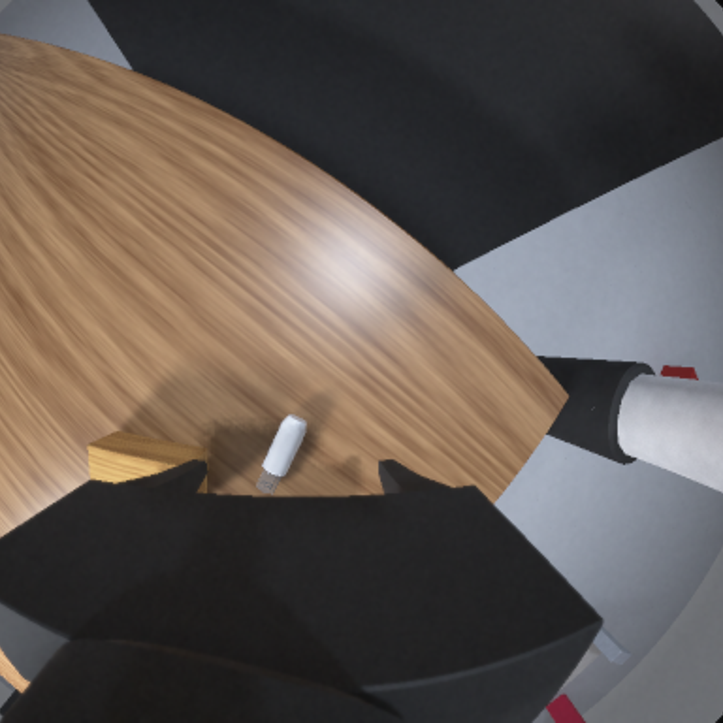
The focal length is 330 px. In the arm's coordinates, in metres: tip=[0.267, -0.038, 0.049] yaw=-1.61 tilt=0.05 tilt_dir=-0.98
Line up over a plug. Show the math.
Plug: pixel (281, 452)
Spot straight below the gripper: (294, 443)
Offset right in the picture ≈ -0.008 m
Offset up in the picture ≈ -0.005 m
Picture right, in the arm's axes = (cos(yaw), sin(yaw)) = (cos(-1.61), sin(-1.61)) = (-0.039, -0.999)
Picture up, in the arm's axes = (-sin(yaw), cos(yaw)) = (0.999, -0.039)
Move = offset right · picture right + offset up · picture up = -0.008 · (-0.039, -0.999) + (-0.005) · (0.999, -0.039) = (-0.005, 0.008) m
New position = tip + move = (0.267, -0.038) + (-0.005, 0.008) = (0.262, -0.030) m
Length of the move = √((-0.005)² + 0.008²) = 0.009 m
Lined up before the move (within 0.02 m)? 0.009 < 0.02, so yes
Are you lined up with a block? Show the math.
Block: pixel (138, 456)
Spot straight below the gripper: (294, 443)
Offset right in the picture ≈ -0.089 m
Offset up in the picture ≈ -0.003 m
Picture right, in the arm's axes = (cos(yaw), sin(yaw)) = (cos(-1.61), sin(-1.61)) = (-0.039, -0.999)
Picture up, in the arm's axes = (-sin(yaw), cos(yaw)) = (0.999, -0.039)
Move = offset right · picture right + offset up · picture up = -0.089 · (-0.039, -0.999) + (-0.003) · (0.999, -0.039) = (0.000, 0.089) m
New position = tip + move = (0.267, -0.038) + (0.000, 0.089) = (0.267, 0.051) m
Length of the move = √(0.000² + 0.089²) = 0.089 m
Lined up (within 0.02 m)? 0.089 ≥ 0.02, so no
